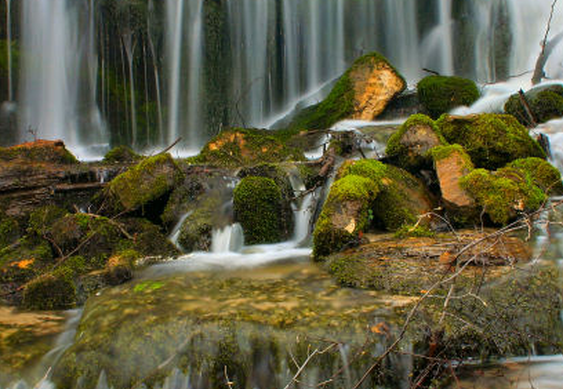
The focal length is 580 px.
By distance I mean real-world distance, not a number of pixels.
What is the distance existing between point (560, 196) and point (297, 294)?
395 cm

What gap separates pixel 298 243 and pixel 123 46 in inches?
343

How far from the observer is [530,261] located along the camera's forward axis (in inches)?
204

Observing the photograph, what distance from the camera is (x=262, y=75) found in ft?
44.8

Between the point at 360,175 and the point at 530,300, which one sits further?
the point at 360,175

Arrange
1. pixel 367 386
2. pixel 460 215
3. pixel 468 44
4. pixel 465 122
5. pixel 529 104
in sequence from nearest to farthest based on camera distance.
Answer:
pixel 367 386
pixel 460 215
pixel 465 122
pixel 529 104
pixel 468 44

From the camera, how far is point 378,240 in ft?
19.8

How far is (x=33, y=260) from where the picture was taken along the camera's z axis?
6611 mm

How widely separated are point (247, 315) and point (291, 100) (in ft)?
31.4

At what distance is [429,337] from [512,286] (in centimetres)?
109

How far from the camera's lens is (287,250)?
6681 mm

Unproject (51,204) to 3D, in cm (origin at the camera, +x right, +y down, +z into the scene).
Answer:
(-307, 14, 772)

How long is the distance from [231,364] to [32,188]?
16.3 feet

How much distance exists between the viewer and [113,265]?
19.7 ft

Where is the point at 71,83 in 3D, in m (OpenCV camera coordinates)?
(-4.81, -2.53, 13.30)

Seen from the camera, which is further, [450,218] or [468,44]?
[468,44]

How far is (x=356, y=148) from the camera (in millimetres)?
8771

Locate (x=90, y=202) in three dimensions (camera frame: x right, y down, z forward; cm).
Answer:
(-257, 11, 778)

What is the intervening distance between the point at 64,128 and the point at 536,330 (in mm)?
11265

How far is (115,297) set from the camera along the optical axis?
5173 mm

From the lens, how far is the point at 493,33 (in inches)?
510

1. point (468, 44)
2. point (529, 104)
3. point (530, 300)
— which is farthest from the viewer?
point (468, 44)

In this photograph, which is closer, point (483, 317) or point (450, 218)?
point (483, 317)
